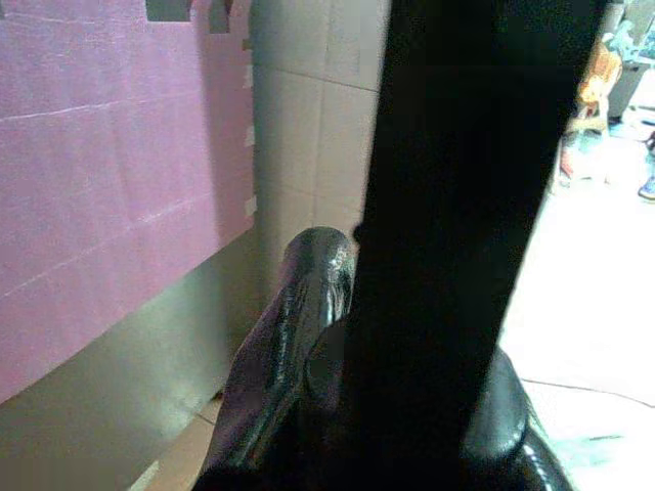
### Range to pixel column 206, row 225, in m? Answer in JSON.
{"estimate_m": 0.714}

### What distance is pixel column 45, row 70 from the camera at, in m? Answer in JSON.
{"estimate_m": 0.420}

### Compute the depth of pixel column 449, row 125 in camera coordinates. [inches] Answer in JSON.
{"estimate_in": 2.0}

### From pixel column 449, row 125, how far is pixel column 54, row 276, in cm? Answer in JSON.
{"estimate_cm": 56.0}

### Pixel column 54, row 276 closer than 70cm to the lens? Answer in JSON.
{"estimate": true}

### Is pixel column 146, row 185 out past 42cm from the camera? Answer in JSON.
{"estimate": true}

